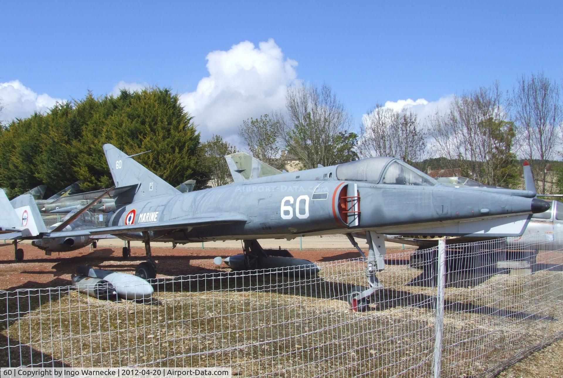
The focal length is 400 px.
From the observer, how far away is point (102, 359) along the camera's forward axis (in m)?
5.39

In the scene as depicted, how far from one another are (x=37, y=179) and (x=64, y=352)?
39.8 metres

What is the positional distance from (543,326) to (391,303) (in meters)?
2.82

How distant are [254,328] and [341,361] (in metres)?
1.29

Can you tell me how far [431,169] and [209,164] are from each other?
20.6 meters

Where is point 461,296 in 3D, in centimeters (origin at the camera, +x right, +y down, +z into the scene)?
(358, 212, 787)

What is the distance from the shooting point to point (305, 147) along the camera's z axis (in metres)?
32.4

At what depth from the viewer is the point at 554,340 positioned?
6.21 metres

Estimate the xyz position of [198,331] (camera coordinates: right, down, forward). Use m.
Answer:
(-1.11, 1.92, 5.34)

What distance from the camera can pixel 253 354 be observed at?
5.48 metres

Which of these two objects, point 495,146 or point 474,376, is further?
point 495,146

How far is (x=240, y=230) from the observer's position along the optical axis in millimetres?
9438

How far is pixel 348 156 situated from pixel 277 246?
15.3m

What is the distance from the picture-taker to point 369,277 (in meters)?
7.61

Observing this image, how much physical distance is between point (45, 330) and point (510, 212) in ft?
27.1

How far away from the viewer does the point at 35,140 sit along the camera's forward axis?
39.0m

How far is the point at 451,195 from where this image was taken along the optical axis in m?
7.31

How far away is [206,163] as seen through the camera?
1506 inches

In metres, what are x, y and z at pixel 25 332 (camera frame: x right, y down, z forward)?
(-4.31, 2.42, 6.67)

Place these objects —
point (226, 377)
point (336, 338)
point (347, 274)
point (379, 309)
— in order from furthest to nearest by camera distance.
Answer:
point (347, 274) > point (379, 309) > point (336, 338) > point (226, 377)

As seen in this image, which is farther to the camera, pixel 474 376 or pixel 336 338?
pixel 336 338

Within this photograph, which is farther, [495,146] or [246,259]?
[495,146]

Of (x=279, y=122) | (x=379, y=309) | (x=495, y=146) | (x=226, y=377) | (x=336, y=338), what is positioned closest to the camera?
(x=226, y=377)
